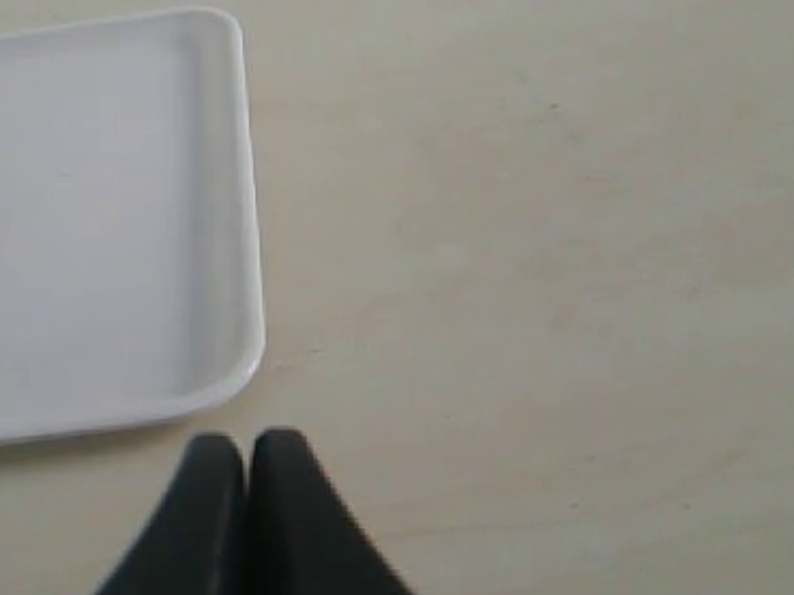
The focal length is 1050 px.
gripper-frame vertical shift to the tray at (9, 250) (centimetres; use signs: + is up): -8.0
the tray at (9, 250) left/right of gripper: left
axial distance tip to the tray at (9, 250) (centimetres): 28.0
